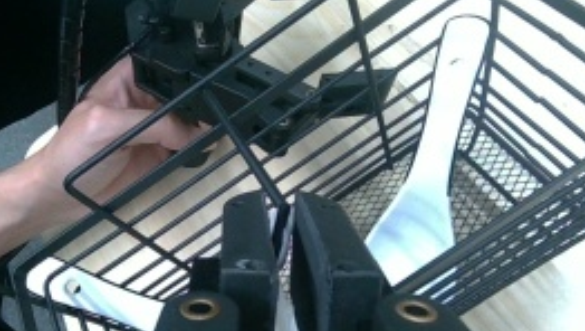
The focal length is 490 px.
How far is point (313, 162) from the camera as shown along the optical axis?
30.4cm

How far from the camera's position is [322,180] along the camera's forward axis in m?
0.296

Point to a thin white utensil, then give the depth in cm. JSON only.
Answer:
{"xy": [411, 227], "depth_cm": 21.3}

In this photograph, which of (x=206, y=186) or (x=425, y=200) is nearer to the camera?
(x=425, y=200)

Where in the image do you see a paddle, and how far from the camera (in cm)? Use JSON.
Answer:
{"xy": [436, 150], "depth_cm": 20.1}

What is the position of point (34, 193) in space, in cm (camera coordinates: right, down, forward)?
(-14.6, 1.6, 25.9)

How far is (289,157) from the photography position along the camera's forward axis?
313 mm

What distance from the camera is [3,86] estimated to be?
1.079 metres

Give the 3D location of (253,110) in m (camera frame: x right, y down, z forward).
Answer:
(-0.015, -0.020, 0.181)

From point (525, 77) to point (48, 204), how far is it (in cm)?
28.3

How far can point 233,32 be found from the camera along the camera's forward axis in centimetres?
28.0

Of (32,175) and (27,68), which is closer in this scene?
(32,175)

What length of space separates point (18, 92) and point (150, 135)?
3.462ft

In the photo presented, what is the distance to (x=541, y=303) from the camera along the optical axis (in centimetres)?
23.8

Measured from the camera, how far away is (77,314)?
185 mm

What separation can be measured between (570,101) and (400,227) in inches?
5.32

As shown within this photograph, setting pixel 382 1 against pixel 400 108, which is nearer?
pixel 400 108

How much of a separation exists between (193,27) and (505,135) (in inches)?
6.29

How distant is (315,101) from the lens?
8.94 inches
